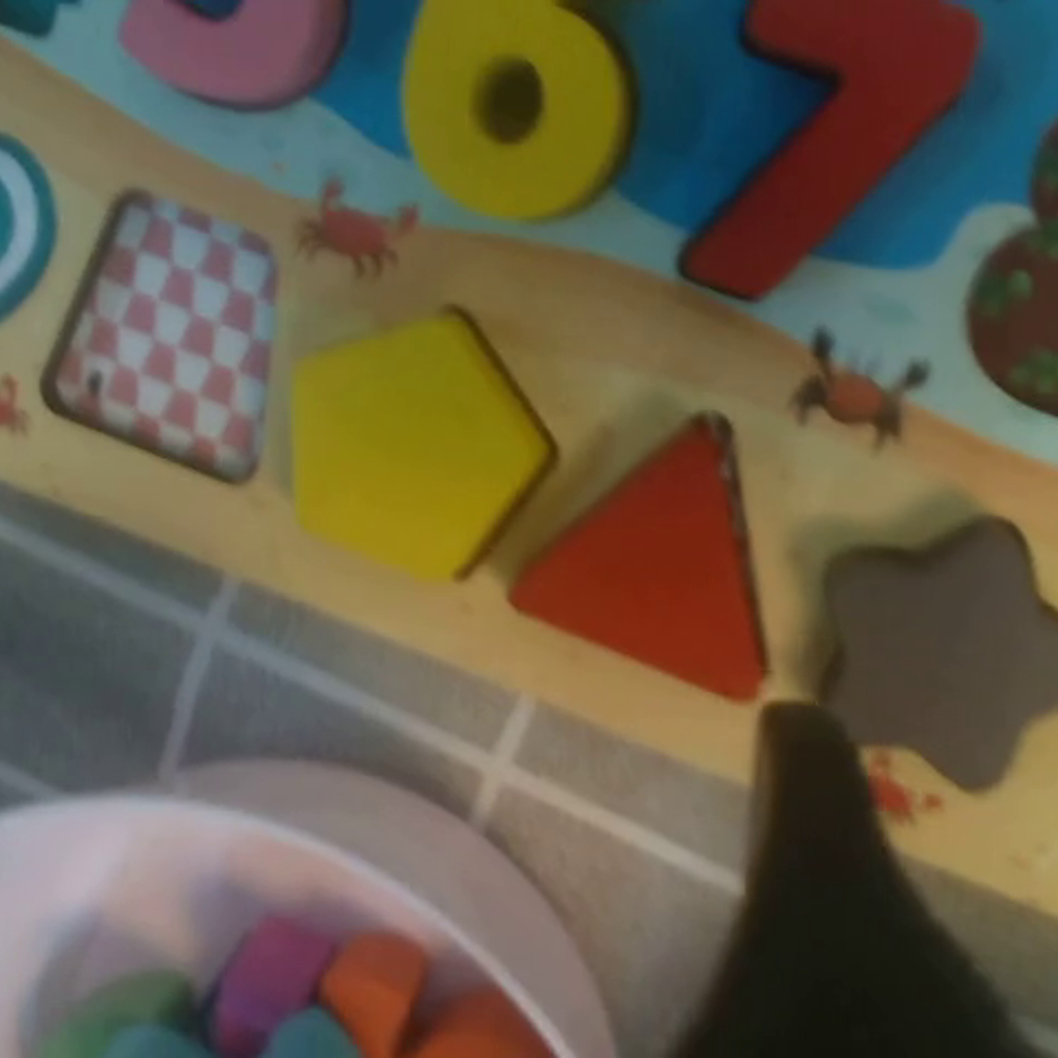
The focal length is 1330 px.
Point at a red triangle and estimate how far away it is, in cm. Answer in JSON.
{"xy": [655, 560], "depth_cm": 18.3}
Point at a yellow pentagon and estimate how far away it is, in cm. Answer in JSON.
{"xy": [415, 441], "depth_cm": 18.6}
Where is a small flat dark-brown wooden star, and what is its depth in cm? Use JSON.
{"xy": [962, 642], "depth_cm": 17.5}
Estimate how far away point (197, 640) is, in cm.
21.0
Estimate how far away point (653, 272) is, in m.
0.181
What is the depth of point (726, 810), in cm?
19.3
